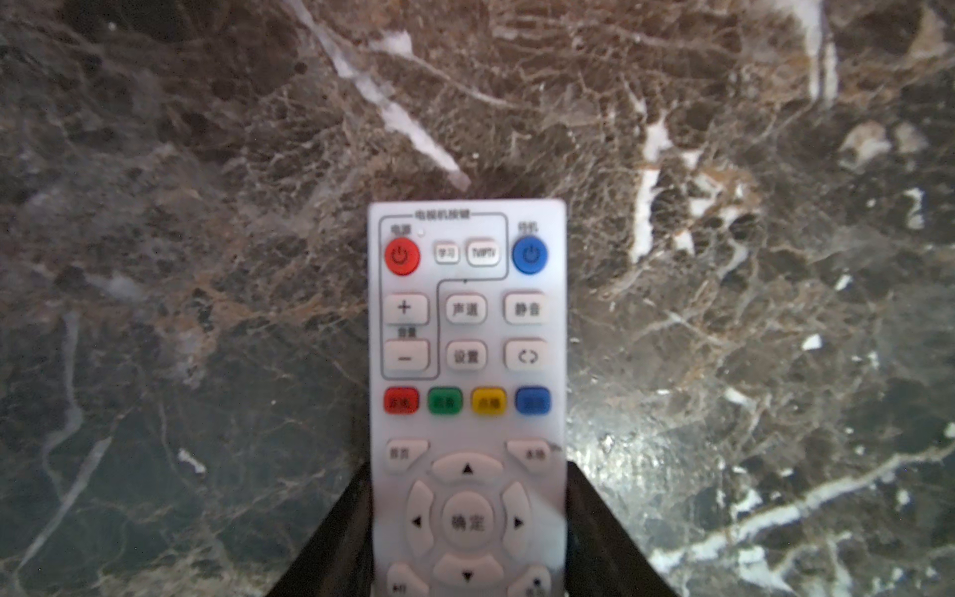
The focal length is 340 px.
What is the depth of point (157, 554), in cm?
9.8
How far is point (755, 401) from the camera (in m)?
0.105
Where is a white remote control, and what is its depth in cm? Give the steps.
Location: (465, 262)
Edges: (370, 398), (565, 398)
Size in pixels = 565 - 370 = 195 px
Real size: about 4.7 cm
Depth = focal length * real size / size in pixels = 340 * 4.7 / 195 = 8.2 cm
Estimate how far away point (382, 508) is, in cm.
7.9
